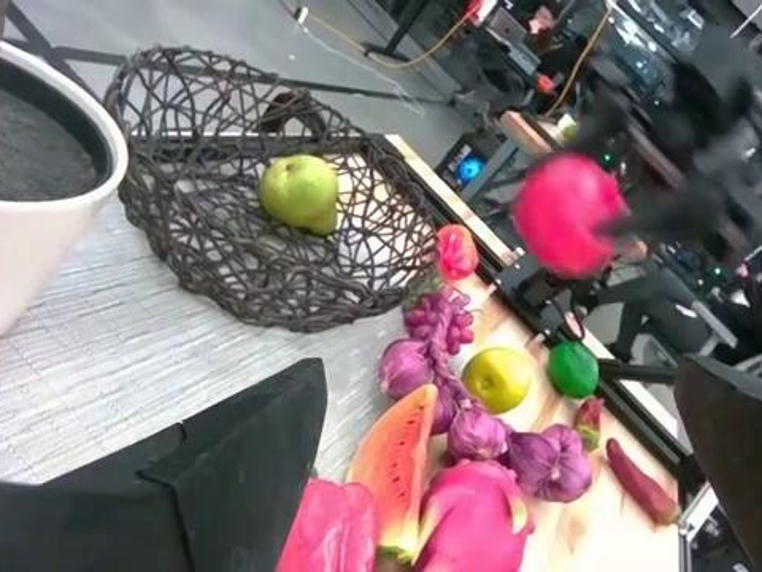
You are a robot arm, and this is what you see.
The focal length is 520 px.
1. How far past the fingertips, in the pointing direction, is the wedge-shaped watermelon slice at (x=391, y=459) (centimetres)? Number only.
21.7
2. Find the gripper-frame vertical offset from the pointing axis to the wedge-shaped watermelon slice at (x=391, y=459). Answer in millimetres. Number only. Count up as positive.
-191
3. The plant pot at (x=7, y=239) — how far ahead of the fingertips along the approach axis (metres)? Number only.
0.125
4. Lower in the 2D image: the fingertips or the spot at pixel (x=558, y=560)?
the spot at pixel (x=558, y=560)
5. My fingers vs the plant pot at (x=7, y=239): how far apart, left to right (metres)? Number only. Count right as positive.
-0.211
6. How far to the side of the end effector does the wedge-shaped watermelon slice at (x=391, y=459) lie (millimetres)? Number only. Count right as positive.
-57
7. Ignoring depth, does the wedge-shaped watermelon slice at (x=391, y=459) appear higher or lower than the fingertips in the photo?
lower
